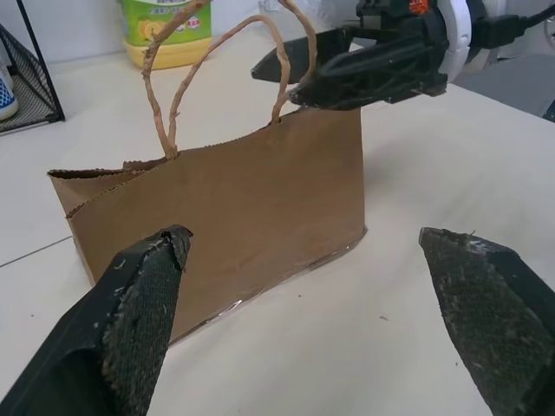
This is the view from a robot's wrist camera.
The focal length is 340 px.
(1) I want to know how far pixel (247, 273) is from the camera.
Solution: Around 241 millimetres
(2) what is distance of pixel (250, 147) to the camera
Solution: Around 197 millimetres
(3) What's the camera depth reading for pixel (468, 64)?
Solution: Around 219 millimetres
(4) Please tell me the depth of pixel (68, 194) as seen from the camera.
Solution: Around 163 millimetres
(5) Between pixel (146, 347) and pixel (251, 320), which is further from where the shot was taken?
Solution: Pixel (251, 320)
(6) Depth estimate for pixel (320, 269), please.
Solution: Around 282 millimetres
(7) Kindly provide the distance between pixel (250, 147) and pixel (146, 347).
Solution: Around 141 millimetres
